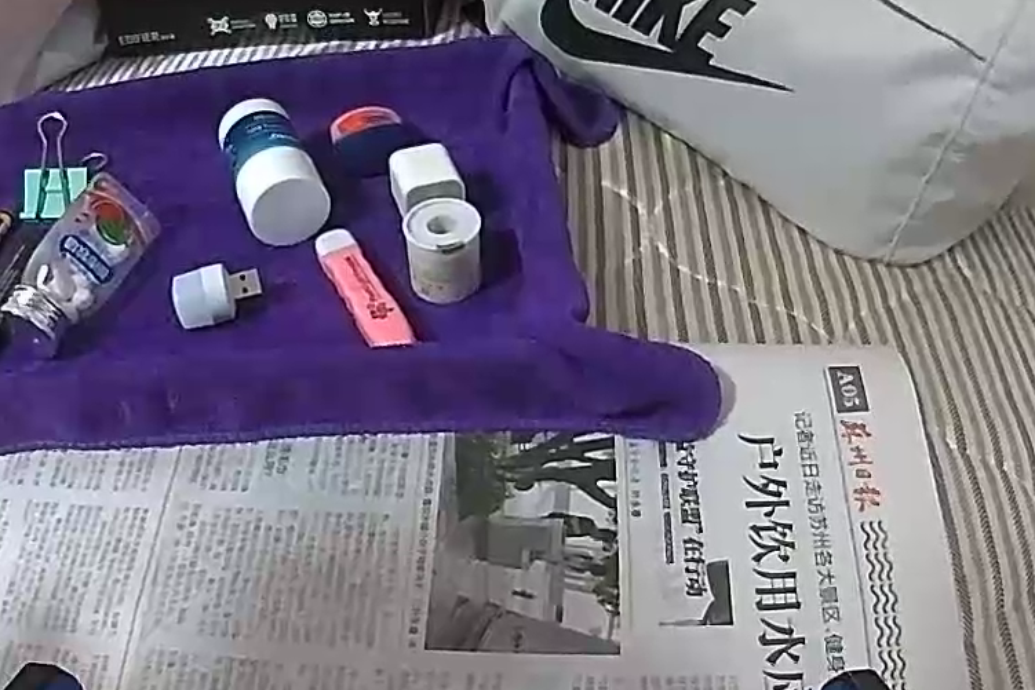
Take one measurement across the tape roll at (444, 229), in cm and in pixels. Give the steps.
True size ~ 4.2 cm
Edges: (443, 199), (443, 305)
Size in the image = 305 - 199 = 106 px
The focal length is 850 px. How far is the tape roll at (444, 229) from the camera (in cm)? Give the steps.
Distance from the camera = focal length * true size / size in the image = 850 * 4.2 / 106 = 33.7 cm
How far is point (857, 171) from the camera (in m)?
0.310
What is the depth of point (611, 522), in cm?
27.7
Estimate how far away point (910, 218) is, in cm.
31.5
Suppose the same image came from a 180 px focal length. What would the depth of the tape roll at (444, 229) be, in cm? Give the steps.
Distance from the camera = focal length * true size / size in the image = 180 * 4.2 / 106 = 7.1 cm
